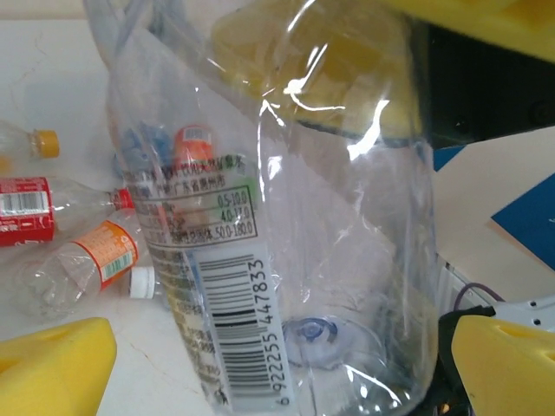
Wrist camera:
On the horizontal axis of the image, the gripper is positioned relative to the white label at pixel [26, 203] on the right.
direction to move the white cap at pixel [143, 277] to reach the white label, left or right: left
Vertical direction in the photo, the white cap at pixel [143, 277] to the white label: up.
